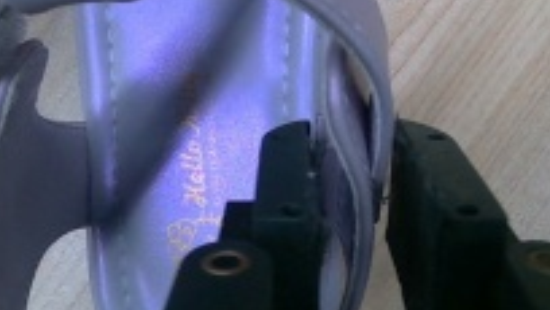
Question: 60 millimetres — is the spot at (435, 63) closer than that to the camera?
Answer: no

Question: How far is the spot at (184, 130) from me, looking through this camera? Use a full sentence.
Answer: Looking through the camera, the spot at (184, 130) is about 127 millimetres away.

Question: what is distance of the spot at (465, 1) to the camera
Use a full sentence.
Answer: The camera is separated from the spot at (465, 1) by 130 millimetres.

Question: Compute the depth of the spot at (451, 17) in camera coordinates. Use a full sentence.
Answer: As far as I can tell, the spot at (451, 17) is 131 millimetres from the camera.

Question: How far is the spot at (95, 268) to the spot at (451, 17)? Use a full sentence.
Answer: The actual distance between the spot at (95, 268) and the spot at (451, 17) is close to 97 millimetres.

Question: What is the depth value of the spot at (95, 268)? Use a full sentence.
Answer: From the viewpoint of this photo, the spot at (95, 268) is 129 millimetres away.

Question: Report the point-to-point distance between the spot at (465, 1) and the spot at (184, 130). Use a full sentence.
Answer: Going straight from the spot at (465, 1) to the spot at (184, 130) covers 69 millimetres.

Question: Report the point-to-point distance between the spot at (435, 63) and the spot at (157, 95). Use a full sentence.
Answer: The distance separating the spot at (435, 63) and the spot at (157, 95) is roughly 62 millimetres.

